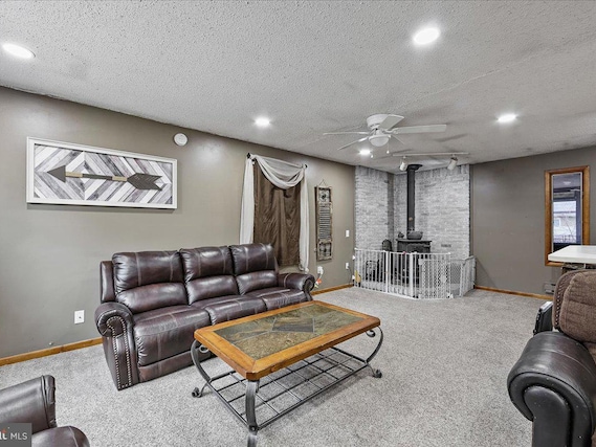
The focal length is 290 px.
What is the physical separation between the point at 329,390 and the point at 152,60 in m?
2.84

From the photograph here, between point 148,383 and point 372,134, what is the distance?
3.39 m

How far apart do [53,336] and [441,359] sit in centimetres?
377

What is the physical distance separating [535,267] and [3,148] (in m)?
7.43

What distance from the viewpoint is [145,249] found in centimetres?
343

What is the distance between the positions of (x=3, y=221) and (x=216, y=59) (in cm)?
246

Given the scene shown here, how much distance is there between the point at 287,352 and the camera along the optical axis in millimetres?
1786

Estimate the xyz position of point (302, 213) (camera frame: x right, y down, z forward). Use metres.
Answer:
(0.07, -0.18, 4.96)

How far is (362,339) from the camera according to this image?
3.18 metres

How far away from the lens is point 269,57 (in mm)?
2154

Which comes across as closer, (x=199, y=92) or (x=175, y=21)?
(x=175, y=21)

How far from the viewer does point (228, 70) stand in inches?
92.3

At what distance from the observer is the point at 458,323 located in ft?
12.1

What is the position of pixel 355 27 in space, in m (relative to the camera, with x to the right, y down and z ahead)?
(0.36, -1.24, 1.83)

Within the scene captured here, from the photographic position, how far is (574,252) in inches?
71.1

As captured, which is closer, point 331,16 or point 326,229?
point 331,16

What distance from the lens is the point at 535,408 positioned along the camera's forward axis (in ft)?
3.82

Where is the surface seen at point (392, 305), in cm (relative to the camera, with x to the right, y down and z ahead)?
(147, 127, 453)

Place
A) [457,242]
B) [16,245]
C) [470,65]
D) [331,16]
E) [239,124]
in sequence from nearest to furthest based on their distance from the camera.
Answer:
1. [331,16]
2. [470,65]
3. [16,245]
4. [239,124]
5. [457,242]

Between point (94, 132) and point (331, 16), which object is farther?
point (94, 132)

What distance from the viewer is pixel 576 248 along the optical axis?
2171mm

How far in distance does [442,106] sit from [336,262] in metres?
3.37

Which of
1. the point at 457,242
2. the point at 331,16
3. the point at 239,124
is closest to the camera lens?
the point at 331,16
